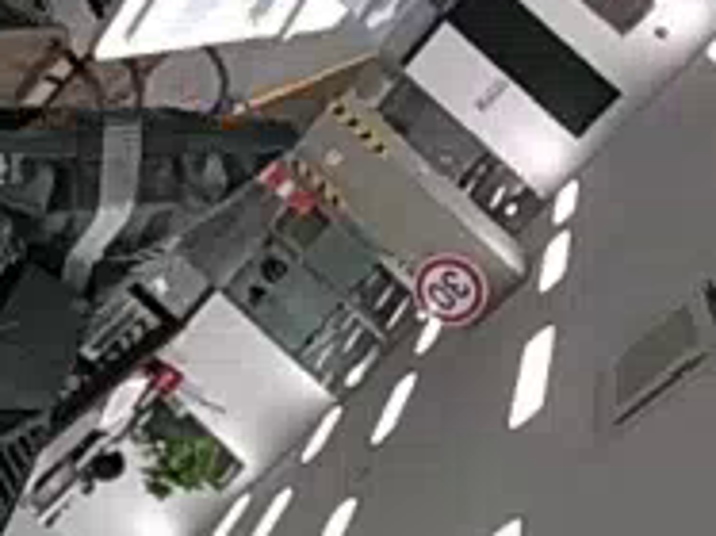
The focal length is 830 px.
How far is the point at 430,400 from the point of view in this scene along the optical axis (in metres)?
7.70

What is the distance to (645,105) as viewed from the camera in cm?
958.9

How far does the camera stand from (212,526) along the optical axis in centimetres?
1002.3

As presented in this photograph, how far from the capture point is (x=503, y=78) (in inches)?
391.83

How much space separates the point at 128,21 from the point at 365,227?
7481mm

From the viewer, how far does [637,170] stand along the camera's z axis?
7.81 metres

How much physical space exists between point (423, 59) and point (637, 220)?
439.7 centimetres

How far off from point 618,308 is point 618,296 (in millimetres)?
189

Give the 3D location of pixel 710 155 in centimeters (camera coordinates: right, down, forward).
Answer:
(270.2, -87.7, 637.3)

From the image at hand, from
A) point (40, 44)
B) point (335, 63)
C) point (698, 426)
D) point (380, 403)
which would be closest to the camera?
point (40, 44)

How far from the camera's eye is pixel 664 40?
368.86 inches

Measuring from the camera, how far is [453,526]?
198.03 inches

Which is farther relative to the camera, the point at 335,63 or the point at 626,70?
the point at 626,70

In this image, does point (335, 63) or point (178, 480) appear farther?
point (178, 480)

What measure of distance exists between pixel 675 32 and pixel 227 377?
23.681ft

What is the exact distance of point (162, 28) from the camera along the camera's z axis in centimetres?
119.3

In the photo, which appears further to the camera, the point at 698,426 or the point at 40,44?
the point at 698,426

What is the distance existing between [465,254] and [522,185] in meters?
2.12

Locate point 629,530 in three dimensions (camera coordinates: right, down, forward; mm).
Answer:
(1090, 1051, 3415)

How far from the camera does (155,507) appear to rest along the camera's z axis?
996.4 cm

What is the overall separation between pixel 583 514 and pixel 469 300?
1.65m

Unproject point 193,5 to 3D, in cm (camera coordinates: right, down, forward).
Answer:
(-24.9, -39.7, 122.3)

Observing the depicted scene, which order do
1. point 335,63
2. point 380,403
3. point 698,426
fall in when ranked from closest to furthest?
point 698,426 < point 335,63 < point 380,403
